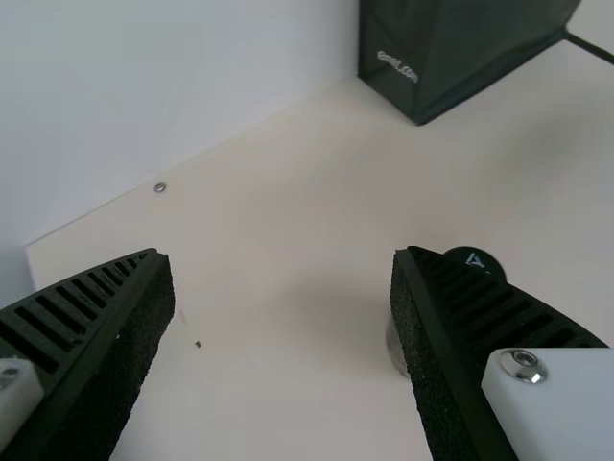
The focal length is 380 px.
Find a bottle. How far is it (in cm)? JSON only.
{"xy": [393, 349], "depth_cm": 34.7}
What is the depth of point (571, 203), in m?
0.405
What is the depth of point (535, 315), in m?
0.084
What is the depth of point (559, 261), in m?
0.374
